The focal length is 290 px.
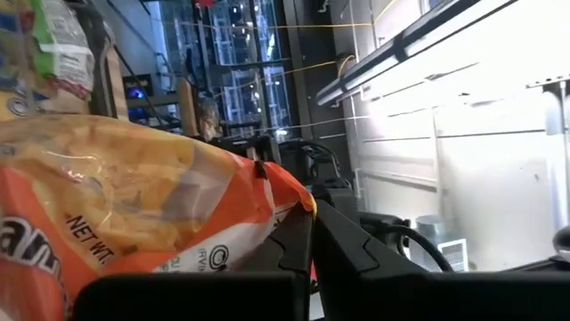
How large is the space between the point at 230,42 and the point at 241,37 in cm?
19.4

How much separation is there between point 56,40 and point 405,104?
12.250ft

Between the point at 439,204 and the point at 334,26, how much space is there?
3256 mm

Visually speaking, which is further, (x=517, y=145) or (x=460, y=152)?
(x=460, y=152)

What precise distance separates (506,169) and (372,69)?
1.40m

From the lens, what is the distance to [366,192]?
507.1 cm

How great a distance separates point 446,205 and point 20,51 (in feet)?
11.78

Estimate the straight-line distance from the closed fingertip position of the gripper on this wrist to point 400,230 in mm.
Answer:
226

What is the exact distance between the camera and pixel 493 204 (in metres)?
2.56

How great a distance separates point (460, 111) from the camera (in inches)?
106.05

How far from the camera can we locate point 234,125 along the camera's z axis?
4.38 metres

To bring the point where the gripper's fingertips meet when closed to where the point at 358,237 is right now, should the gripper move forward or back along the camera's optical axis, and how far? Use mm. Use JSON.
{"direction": "back", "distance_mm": 35}

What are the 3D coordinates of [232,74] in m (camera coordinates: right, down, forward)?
(-0.835, -1.355, 4.396)

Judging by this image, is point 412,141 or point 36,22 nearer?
point 36,22

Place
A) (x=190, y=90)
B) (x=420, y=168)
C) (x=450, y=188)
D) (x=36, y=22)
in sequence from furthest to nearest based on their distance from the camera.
(x=420, y=168) → (x=450, y=188) → (x=190, y=90) → (x=36, y=22)

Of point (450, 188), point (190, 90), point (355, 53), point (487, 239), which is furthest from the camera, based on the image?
point (355, 53)

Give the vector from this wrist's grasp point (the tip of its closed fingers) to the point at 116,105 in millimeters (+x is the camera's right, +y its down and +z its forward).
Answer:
(-402, -152, 550)

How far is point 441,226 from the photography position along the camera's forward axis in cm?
293.3

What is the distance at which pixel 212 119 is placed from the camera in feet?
7.51

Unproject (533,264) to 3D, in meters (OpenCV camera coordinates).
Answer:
(0.620, 0.254, 0.719)

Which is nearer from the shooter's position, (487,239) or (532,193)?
(532,193)

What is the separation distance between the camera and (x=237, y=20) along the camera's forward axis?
14.399ft

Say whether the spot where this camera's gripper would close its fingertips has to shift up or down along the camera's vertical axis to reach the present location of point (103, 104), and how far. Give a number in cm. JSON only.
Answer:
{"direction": "up", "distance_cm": 13.6}

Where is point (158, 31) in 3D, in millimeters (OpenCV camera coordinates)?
(-1841, -1897, 4126)

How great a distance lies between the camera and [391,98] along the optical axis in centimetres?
383.5

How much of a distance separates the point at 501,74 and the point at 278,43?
3233mm

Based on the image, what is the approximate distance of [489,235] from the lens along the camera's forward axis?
8.777 ft
